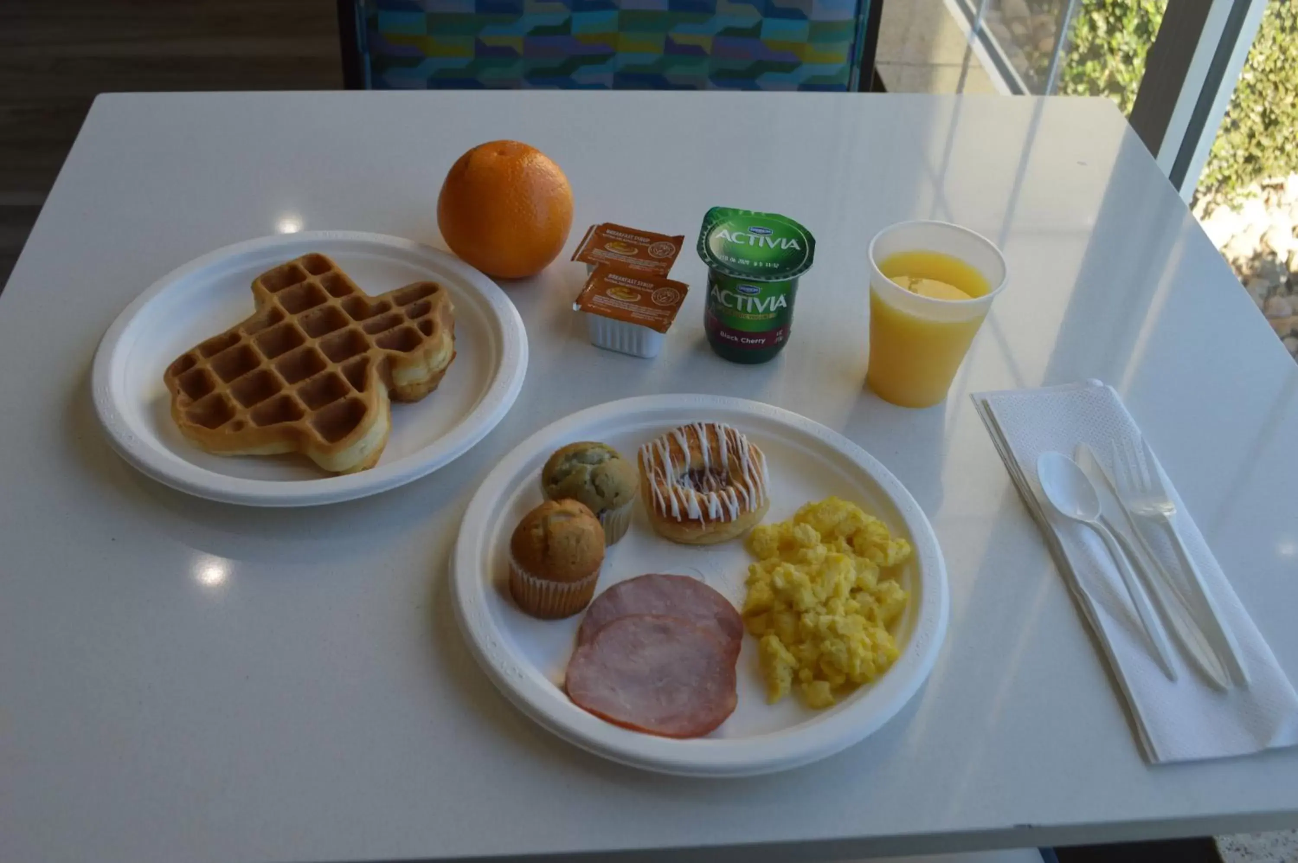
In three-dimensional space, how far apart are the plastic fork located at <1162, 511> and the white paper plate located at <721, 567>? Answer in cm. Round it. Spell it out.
twenty-three centimetres
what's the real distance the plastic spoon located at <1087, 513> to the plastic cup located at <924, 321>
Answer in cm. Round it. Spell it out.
thirteen centimetres
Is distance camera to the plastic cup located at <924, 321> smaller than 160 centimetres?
yep
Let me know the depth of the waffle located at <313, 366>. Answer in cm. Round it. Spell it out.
eighty-nine centimetres
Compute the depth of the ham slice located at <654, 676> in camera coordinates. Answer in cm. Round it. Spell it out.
seventy-six centimetres
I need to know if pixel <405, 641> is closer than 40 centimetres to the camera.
nope
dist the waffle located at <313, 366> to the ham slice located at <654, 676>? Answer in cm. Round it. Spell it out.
twenty-eight centimetres
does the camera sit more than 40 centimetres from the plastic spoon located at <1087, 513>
yep
